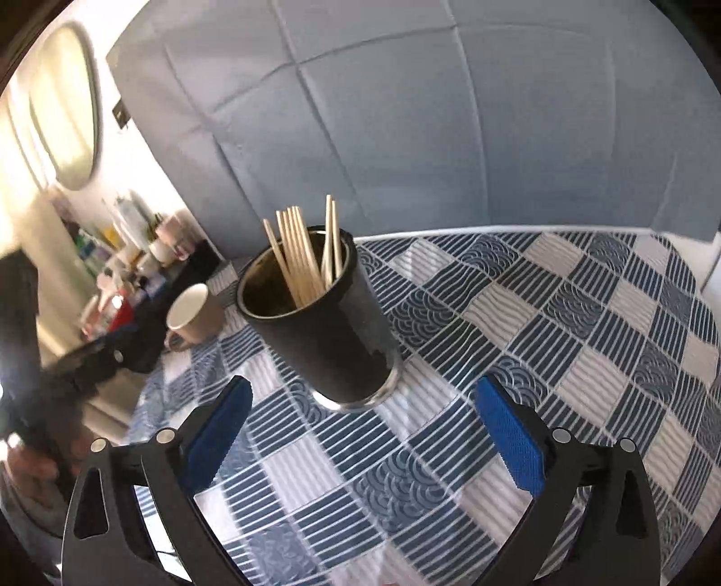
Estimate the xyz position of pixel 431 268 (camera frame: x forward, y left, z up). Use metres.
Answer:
(0.397, -0.106, 0.046)

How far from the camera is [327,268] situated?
0.787ft

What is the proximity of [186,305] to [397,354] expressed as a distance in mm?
390

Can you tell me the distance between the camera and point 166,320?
1.589 feet

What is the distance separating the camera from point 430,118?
0.294 meters

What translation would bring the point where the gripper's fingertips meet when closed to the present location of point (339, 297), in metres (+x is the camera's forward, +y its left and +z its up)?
(0.062, 0.015, 0.038)

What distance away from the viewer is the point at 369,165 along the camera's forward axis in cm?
37.3

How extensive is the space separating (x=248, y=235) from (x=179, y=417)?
0.385 m

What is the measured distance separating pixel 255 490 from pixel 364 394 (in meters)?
0.178

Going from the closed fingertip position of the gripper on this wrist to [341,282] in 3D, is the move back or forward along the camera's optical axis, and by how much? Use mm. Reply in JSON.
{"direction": "forward", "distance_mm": 60}

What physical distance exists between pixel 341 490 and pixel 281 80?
50.5cm

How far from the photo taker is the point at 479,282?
0.350 metres

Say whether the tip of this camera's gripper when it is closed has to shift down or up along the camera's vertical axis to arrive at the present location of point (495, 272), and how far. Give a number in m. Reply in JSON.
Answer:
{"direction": "up", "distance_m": 0.075}

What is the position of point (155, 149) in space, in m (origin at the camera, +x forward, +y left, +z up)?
(0.396, 0.425, 0.312)

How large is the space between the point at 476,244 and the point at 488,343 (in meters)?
0.172

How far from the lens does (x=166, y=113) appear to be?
0.329 meters

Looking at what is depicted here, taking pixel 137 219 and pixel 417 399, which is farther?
pixel 137 219

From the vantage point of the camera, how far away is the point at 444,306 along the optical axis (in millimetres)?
348

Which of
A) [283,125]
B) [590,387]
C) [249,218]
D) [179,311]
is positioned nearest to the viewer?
[590,387]

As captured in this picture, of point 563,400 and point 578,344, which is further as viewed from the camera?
point 578,344

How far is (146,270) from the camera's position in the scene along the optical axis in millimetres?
555

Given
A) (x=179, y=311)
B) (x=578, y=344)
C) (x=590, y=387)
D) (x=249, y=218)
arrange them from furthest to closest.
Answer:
(x=249, y=218) → (x=179, y=311) → (x=578, y=344) → (x=590, y=387)

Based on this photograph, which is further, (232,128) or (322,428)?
(232,128)

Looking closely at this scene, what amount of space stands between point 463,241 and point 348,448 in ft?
1.119

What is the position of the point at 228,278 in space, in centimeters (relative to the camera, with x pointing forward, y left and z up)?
(56.1, 28.9, 4.6)

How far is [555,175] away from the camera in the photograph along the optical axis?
0.296 meters

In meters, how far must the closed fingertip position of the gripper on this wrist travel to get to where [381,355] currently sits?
0.132
